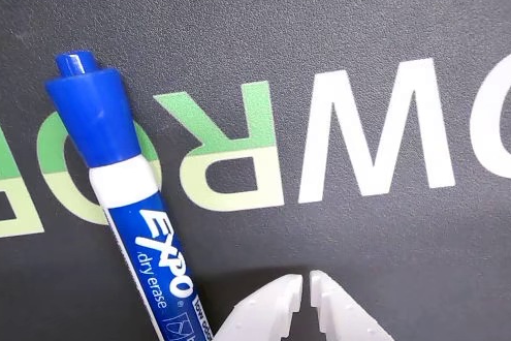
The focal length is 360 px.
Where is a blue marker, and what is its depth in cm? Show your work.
Location: (136, 212)
Edge pixels: (109, 219), (161, 195)
Apparent span = sqrt((161 - 109)^2 + (219 - 195)^2) = 57 px
True span: about 1.6 cm
Distance = focal length * true span / apparent span = 360 * 1.6 / 57 = 10.1 cm
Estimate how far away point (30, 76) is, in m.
0.104
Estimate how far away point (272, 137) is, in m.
0.110
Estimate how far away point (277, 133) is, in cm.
11.0
